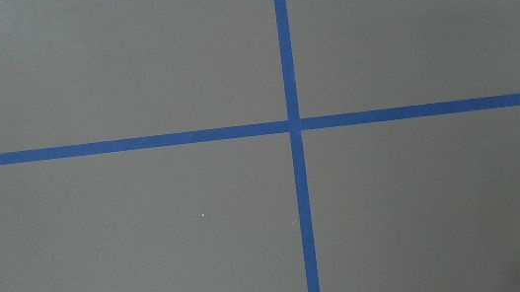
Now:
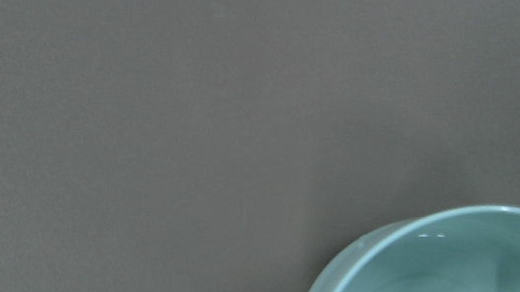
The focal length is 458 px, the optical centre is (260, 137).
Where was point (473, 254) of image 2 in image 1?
out of view
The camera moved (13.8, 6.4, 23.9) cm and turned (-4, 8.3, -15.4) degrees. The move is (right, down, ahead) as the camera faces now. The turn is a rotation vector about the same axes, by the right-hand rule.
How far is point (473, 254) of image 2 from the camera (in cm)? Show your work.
Match in image 1: out of view, so can't triangulate
Estimated depth ≈ 17.4 cm
